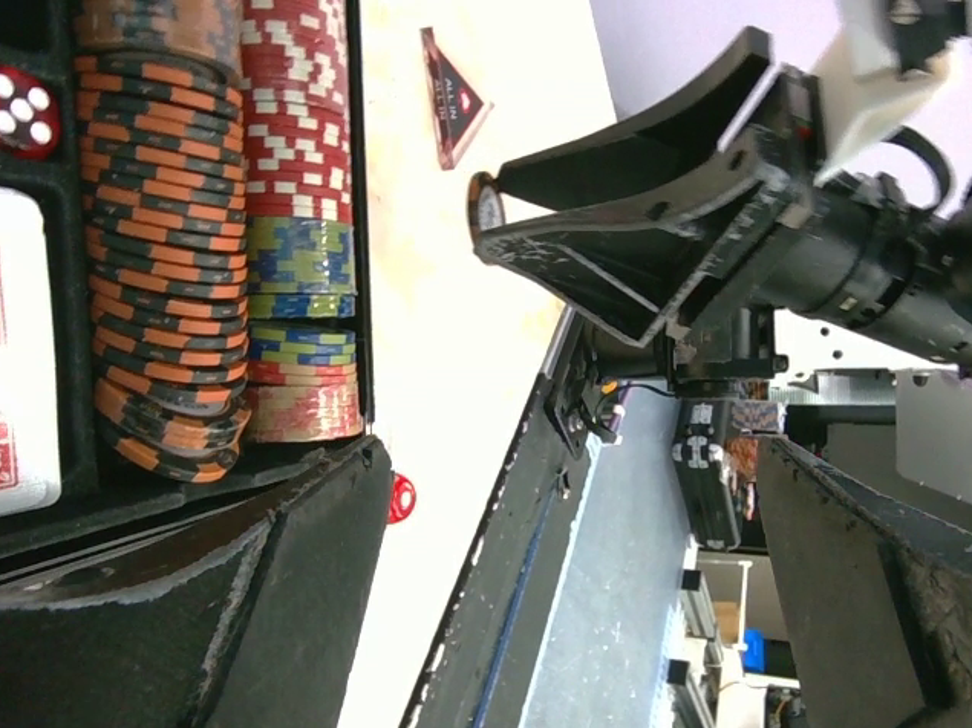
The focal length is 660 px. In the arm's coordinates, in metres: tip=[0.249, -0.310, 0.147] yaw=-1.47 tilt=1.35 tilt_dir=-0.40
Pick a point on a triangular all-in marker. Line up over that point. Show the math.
Triangular all-in marker: pixel (459, 110)
Going straight down, the gripper lands at: (245, 455)
Error right in the image ≈ 0.145 m
Error up in the image ≈ 0.193 m
Image right, in the arm's axes = (cos(yaw), sin(yaw)) = (cos(-1.47), sin(-1.47)) = (0.101, -0.995)
Image up, in the arm's axes = (-sin(yaw), cos(yaw)) = (0.995, 0.101)
Move = error right * image right + error up * image up = 0.145 * (0.101, -0.995) + 0.193 * (0.995, 0.101) = (0.207, -0.125) m
Target = tip + move = (0.249, -0.310) + (0.207, -0.125) = (0.456, -0.435) m
Distance to move = sqrt(0.207^2 + (-0.125)^2) = 0.242 m
Lined up before moving (within 0.02 m)? 0.242 >= 0.02, so no
